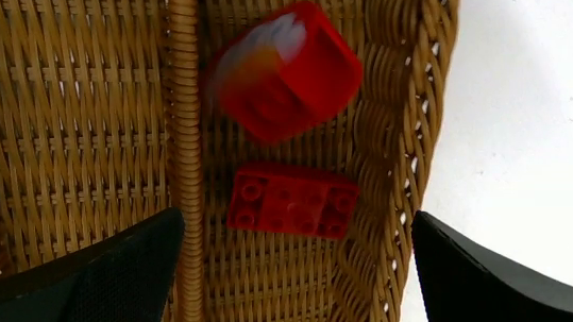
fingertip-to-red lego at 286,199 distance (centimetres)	5.8
